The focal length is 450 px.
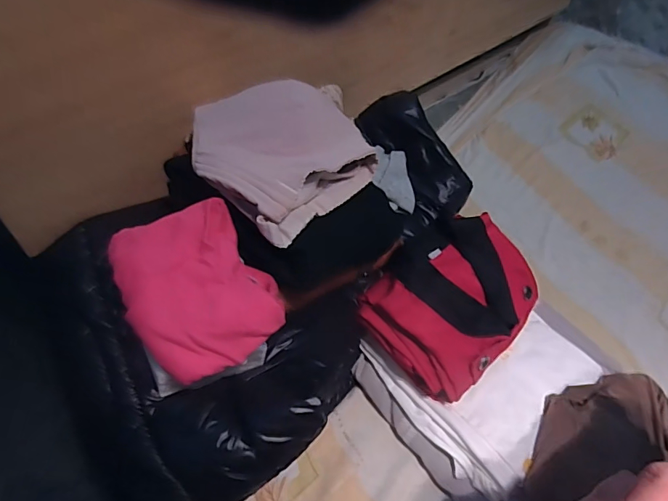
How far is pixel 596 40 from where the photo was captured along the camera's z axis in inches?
41.14

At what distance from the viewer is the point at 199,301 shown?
1.128ft

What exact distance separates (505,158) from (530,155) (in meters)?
0.045

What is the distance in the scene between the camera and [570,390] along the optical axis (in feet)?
1.819

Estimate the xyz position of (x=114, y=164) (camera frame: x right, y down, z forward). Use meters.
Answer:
(-0.238, -0.093, 0.480)

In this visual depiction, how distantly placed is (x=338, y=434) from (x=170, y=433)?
0.704 feet

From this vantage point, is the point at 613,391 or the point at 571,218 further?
the point at 571,218

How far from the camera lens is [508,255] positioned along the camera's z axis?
0.544 meters

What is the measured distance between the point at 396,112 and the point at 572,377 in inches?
15.87

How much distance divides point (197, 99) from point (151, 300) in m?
0.253

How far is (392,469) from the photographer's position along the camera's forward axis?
49.4cm

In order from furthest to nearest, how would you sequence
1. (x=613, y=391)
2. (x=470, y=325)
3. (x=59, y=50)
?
(x=613, y=391) → (x=470, y=325) → (x=59, y=50)

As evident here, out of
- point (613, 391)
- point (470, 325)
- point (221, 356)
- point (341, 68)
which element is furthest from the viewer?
point (341, 68)

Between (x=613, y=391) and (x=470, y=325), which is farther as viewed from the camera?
(x=613, y=391)

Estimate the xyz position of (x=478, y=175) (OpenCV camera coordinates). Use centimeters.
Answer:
(25.7, -13.4, 80.9)

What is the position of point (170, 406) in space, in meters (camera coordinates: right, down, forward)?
(-0.133, 0.127, 0.362)

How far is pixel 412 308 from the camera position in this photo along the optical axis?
0.464m

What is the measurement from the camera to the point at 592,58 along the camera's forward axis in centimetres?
100.3

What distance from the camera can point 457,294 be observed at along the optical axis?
1.583 feet

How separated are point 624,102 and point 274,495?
994 millimetres

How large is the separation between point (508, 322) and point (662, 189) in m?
0.541

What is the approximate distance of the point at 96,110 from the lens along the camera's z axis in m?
0.444

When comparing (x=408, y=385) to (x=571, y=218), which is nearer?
(x=408, y=385)
